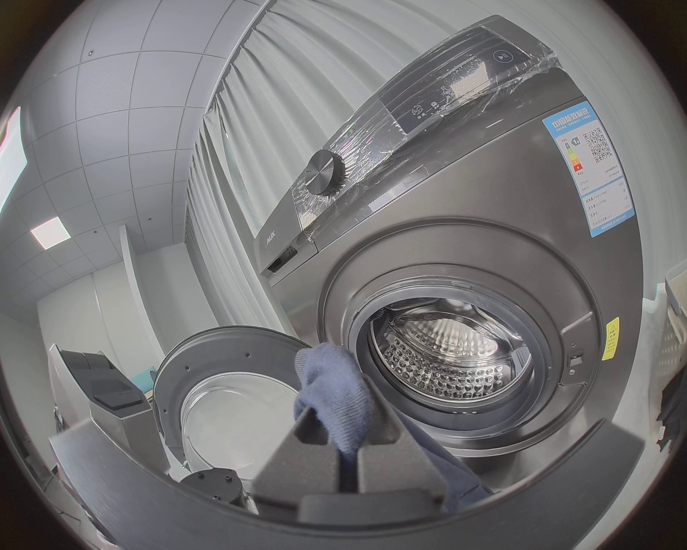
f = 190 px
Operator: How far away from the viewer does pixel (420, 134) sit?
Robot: 14.3 centimeters.
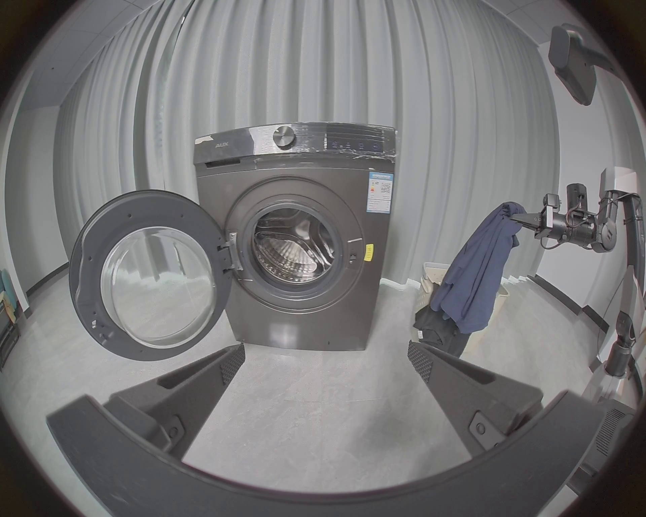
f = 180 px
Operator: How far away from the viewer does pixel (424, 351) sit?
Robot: 8.0 centimeters.
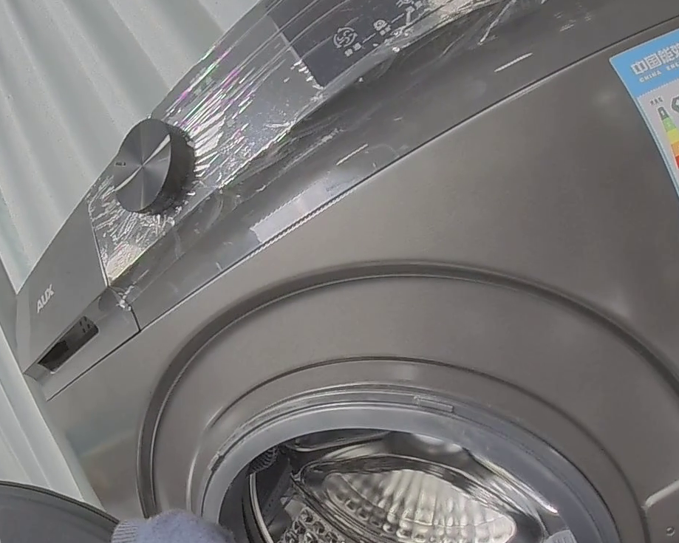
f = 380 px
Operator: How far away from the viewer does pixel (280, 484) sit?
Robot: 50.5 centimeters.
